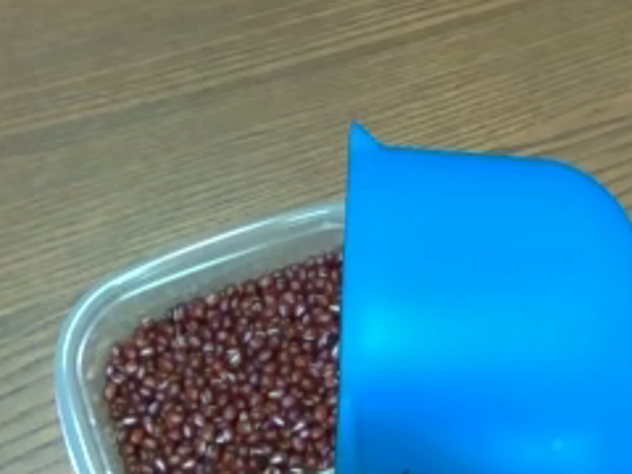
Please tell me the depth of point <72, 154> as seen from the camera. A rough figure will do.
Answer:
approx. 18 inches
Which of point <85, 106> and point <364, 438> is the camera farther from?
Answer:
point <85, 106>
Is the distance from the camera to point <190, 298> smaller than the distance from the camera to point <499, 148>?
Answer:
yes
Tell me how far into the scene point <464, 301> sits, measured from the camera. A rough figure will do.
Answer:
approx. 3 inches
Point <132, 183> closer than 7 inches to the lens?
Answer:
no
